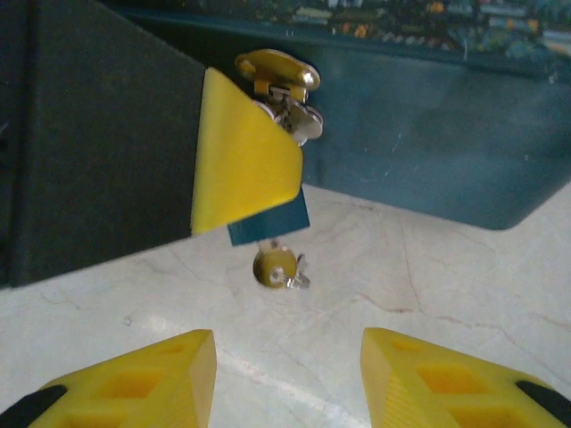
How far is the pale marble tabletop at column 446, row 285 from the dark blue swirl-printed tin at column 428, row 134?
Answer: Estimated: 0.103 meters.
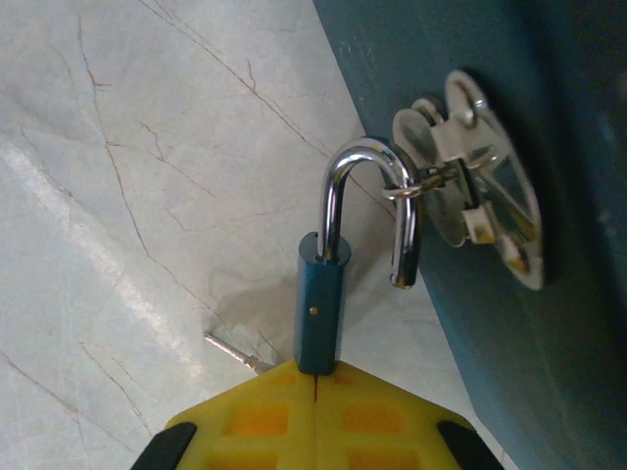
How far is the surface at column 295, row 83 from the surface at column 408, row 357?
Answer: Estimated: 0.080 meters.
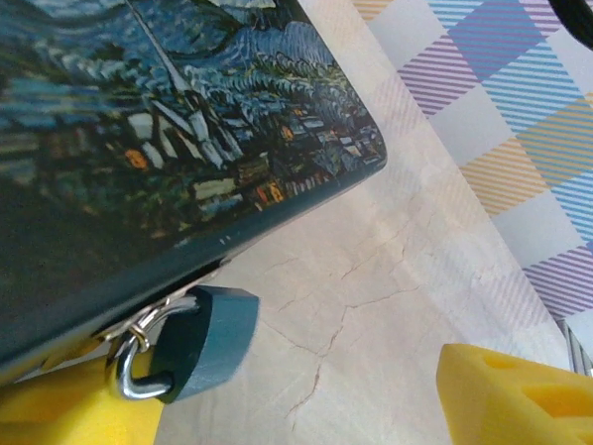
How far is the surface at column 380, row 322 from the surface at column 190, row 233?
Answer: Estimated: 0.168 meters.
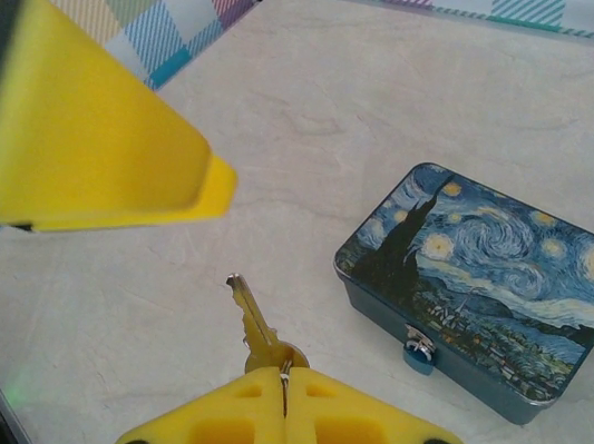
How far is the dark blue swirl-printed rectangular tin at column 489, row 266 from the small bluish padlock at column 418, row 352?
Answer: Estimated: 0.084 meters.
